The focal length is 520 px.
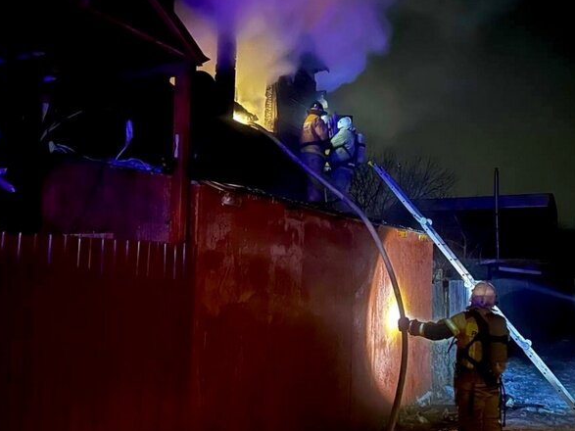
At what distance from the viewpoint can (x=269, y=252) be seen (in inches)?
211

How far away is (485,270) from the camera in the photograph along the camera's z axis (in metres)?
17.4

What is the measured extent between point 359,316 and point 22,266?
468cm

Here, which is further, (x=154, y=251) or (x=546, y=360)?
(x=546, y=360)

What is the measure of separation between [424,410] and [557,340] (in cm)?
1318

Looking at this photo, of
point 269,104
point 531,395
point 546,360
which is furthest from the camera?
point 269,104

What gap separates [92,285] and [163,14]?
2.36 metres

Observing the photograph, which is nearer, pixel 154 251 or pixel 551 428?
pixel 154 251

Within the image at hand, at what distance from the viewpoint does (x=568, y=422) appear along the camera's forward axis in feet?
26.7

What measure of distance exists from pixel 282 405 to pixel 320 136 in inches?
186

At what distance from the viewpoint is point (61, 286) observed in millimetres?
3404

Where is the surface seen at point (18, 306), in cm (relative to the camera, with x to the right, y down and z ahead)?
(-162, 54, 314)

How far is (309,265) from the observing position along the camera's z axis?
5.94 metres

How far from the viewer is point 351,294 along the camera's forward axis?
678 centimetres

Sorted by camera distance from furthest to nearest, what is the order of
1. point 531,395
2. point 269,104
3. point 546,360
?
1. point 269,104
2. point 546,360
3. point 531,395

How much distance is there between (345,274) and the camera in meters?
6.65

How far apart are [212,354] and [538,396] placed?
26.1 feet

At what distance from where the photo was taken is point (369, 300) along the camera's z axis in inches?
286

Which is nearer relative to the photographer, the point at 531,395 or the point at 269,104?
the point at 531,395

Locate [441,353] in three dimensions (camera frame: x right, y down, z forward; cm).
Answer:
(299, 267, 1002)

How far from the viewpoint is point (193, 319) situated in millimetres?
4413

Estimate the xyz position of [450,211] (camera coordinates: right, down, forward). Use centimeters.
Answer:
(684, -19, 2153)

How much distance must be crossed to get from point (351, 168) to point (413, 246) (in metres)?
1.78
